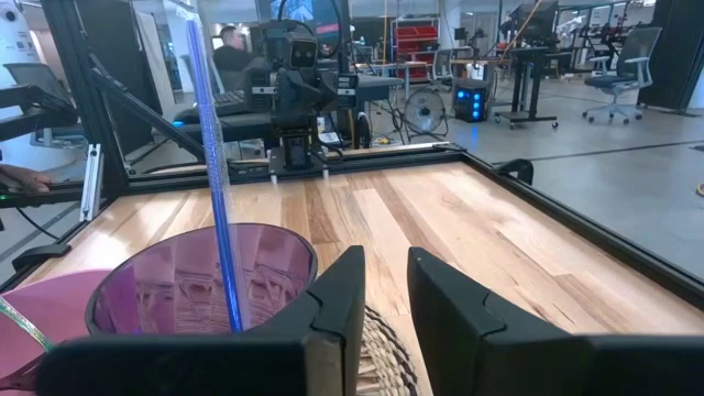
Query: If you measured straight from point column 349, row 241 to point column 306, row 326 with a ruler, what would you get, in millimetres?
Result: Close to 435 millimetres.
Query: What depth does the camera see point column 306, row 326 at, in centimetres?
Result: Roughly 6.0 centimetres from the viewpoint.
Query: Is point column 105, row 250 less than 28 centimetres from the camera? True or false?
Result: false
